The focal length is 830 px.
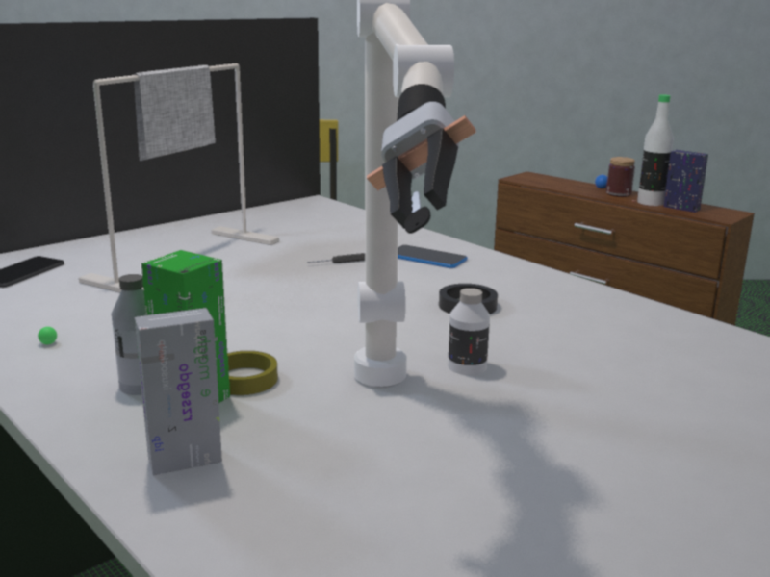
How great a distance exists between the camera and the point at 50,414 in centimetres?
105.3

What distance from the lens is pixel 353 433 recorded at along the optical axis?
1021 millimetres

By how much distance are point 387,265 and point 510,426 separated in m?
0.261

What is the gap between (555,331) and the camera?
1.330 metres

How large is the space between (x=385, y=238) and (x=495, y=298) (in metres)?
0.375

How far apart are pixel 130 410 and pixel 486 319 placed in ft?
1.612

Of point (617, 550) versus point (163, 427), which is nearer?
point (617, 550)

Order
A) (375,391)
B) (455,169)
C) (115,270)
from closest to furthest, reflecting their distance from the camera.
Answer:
(375,391) < (115,270) < (455,169)

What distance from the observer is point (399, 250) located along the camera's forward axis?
169.4 cm

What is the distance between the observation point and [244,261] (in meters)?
1.642

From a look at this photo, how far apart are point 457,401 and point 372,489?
23.5cm

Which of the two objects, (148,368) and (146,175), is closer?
(148,368)

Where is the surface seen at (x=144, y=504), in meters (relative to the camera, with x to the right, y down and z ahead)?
(-0.254, 0.228, 0.876)

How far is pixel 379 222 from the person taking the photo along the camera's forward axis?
42.36 inches

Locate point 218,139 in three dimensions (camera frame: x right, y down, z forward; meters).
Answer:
(-0.388, -0.345, 1.927)

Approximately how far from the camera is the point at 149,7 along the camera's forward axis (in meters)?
3.535

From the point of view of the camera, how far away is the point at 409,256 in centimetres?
165.9
